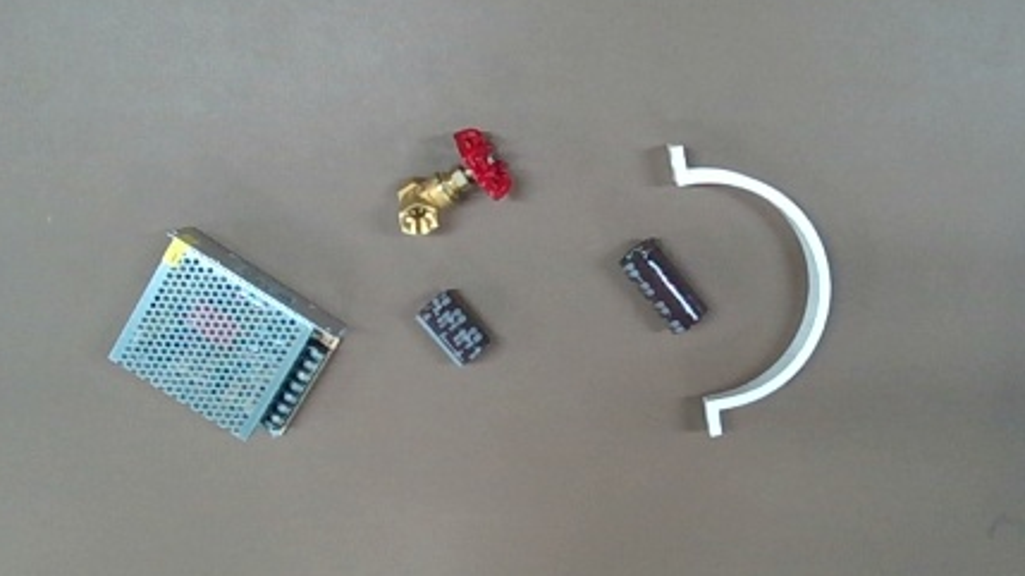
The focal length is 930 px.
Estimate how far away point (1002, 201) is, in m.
0.617
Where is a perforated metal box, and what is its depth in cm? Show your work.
Position in the image: (218, 335)
Edge pixels: (146, 289), (309, 389)
Size in pixels = √((309 - 146)² + (389 - 289)²) = 191 px
Actual size ≈ 12.7 cm
Distance = focal length · actual size / size in pixels = 930 · 12.7 / 191 = 61.8 cm
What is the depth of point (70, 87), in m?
0.625
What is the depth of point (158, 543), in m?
0.693
